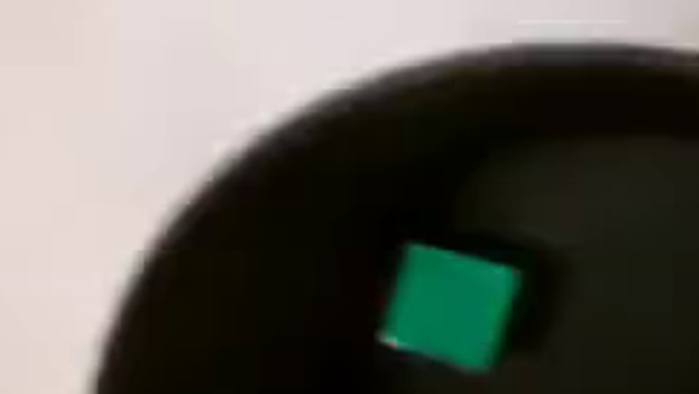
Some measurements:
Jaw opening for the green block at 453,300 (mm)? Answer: Maybe 21 millimeters.
